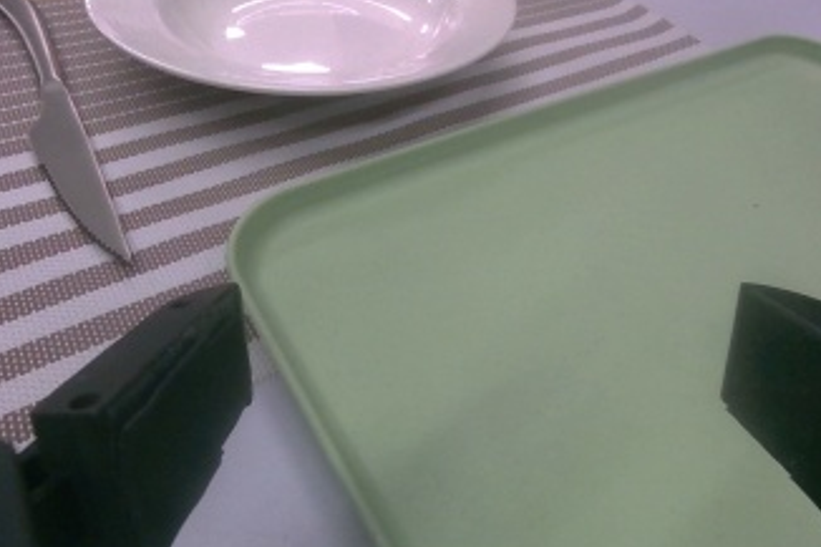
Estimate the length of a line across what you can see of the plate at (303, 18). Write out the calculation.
True span ~ 18.0 cm
Edge pixels: (101, 32), (507, 32)
Span in the image = 507 - 101 = 406 px
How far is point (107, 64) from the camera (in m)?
0.274
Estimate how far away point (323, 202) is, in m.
0.212
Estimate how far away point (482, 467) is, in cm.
15.4
